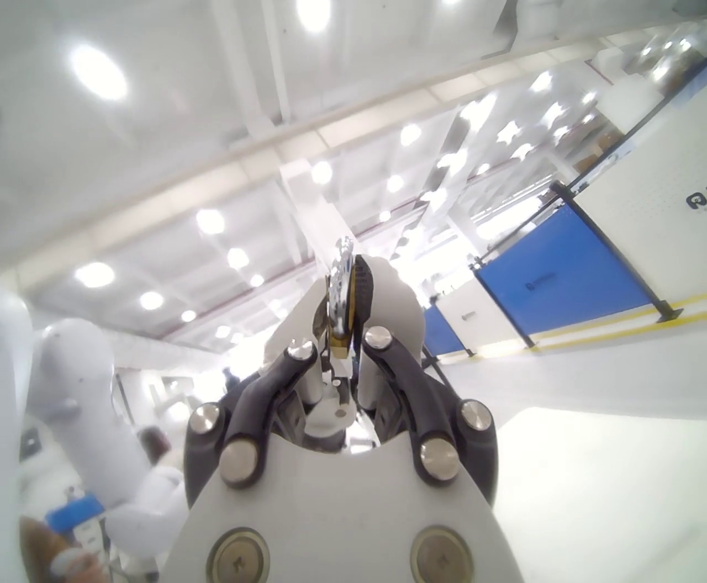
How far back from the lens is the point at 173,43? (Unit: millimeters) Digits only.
2203
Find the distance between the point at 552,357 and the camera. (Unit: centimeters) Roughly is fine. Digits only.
237
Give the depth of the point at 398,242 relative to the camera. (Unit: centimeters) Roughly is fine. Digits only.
688
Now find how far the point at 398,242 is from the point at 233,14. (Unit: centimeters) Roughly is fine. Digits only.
539
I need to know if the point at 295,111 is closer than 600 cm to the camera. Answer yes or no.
Yes
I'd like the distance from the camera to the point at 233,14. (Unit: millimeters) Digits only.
2216
